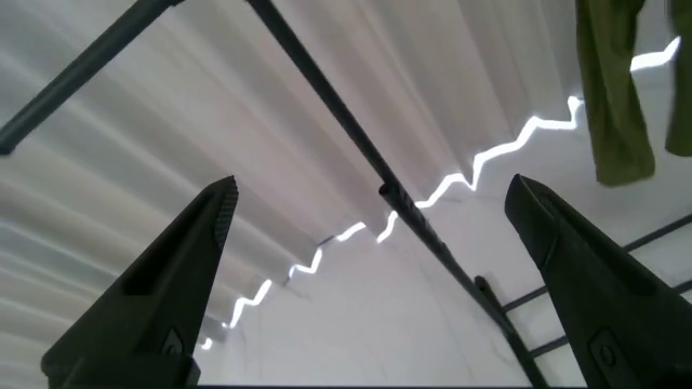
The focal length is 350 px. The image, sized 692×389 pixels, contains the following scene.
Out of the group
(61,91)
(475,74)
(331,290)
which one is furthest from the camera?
(331,290)

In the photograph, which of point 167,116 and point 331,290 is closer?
point 167,116

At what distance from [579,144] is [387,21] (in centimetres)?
80.3

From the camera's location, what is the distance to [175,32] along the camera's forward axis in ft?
3.032

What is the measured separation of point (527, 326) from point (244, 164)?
1.015 m

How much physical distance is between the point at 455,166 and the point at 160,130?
1064 mm

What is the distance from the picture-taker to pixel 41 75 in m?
0.916

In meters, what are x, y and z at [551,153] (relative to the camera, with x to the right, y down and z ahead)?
(0.752, -0.150, 1.273)

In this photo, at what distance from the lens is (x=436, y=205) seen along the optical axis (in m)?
1.428

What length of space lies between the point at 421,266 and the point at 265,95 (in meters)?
0.806

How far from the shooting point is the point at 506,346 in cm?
99.8

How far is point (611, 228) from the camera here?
3.361 feet

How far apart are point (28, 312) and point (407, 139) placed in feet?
5.351

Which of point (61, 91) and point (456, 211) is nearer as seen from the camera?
point (61, 91)

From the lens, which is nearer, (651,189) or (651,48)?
(651,189)

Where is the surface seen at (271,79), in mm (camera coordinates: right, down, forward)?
(-220, -352, 1069)

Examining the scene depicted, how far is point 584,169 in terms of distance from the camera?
1175mm

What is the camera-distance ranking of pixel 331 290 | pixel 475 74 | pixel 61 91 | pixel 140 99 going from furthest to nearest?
pixel 331 290
pixel 475 74
pixel 140 99
pixel 61 91

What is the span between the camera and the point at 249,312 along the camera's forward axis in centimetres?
164.6

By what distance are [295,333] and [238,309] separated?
37.3 cm

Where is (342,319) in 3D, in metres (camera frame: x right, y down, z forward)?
(-0.009, 0.476, 1.350)

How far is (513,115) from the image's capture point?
131.7cm

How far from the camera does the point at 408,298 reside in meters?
1.254
